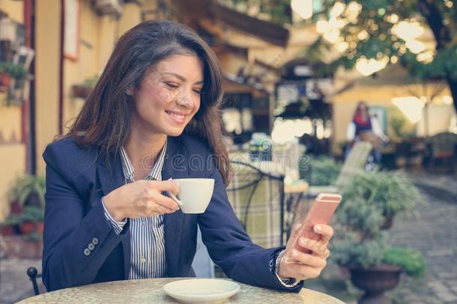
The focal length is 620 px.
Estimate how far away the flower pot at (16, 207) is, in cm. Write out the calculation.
Opposite edges: (16, 200), (16, 213)
Physical span ≈ 13.7 cm
Span in the image = 213 − 200 = 13 px
Distance from the camera = focal length × physical span ÷ span in the image = 620 × 13.7 ÷ 13 = 653.4 cm
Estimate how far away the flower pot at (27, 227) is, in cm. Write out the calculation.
Opposite edges: (20, 228), (35, 228)
Physical span ≈ 15.4 cm
Span in the image = 35 − 20 = 15 px
Distance from the camera = focal length × physical span ÷ span in the image = 620 × 15.4 ÷ 15 = 636.5 cm
